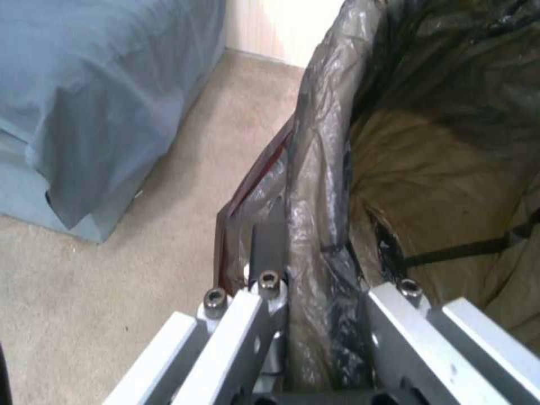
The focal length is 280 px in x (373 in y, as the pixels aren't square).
how much behind the point at <120, 28> is the point at <63, 286>
Give it in centimeters.
about 6.6 cm
delta depth the point at <139, 277> vs the point at <59, 196>, in centimeters?
about 14.2 cm
Which of these is closer to the viewer: the point at <59, 50> or the point at <105, 219>?
the point at <59, 50>
how far is it the point at <120, 28> to the point at <105, 219>
Give it in centimeters.
about 25.9 cm
Please estimate how far the point at <59, 50> lies from the point at <59, 196>. Give it in centimeters.
about 14.2 cm
Where along the depth axis is the point at <136, 122>, counting from the camera, in centimeters?
about 44.3 cm
Length of the straight line joining the point at <139, 277> and the point at <63, 286>, in centimeters?
about 12.7 cm
